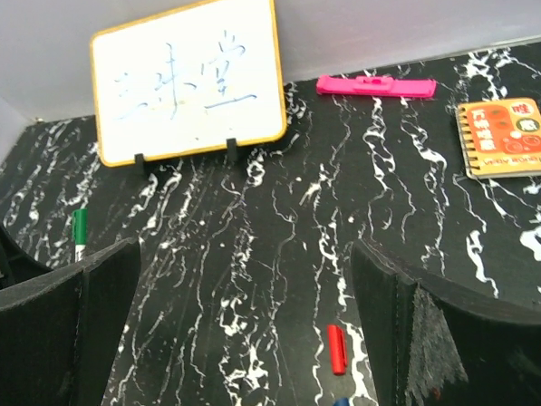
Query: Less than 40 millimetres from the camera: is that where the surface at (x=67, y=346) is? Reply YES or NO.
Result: NO
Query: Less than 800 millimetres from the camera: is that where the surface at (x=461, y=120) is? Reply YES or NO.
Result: YES
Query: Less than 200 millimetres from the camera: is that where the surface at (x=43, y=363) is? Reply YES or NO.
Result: YES
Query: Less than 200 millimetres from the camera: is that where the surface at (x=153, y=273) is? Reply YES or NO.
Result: NO
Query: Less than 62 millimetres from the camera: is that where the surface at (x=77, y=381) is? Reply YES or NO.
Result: NO
